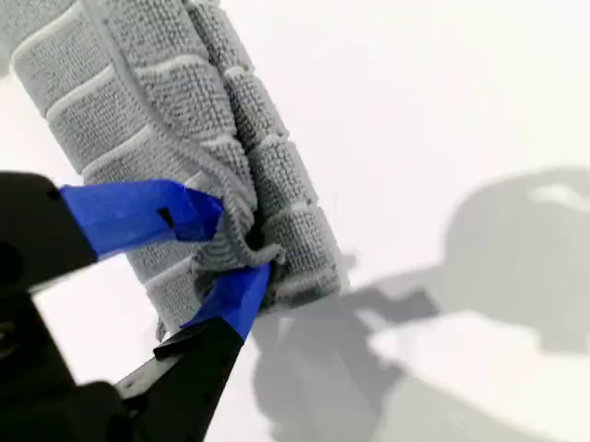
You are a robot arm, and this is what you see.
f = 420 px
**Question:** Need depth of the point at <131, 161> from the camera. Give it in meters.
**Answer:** Its depth is about 0.133 m.

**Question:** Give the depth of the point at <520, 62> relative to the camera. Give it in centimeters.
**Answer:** Around 12.3 cm.

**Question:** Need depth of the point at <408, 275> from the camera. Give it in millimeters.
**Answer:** Roughly 157 mm from the viewpoint.

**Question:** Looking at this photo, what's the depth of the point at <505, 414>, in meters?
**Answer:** I'd estimate 0.151 m.

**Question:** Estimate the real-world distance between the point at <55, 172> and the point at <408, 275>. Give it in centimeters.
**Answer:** Just about 17.7 cm.

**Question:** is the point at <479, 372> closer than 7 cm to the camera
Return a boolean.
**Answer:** false

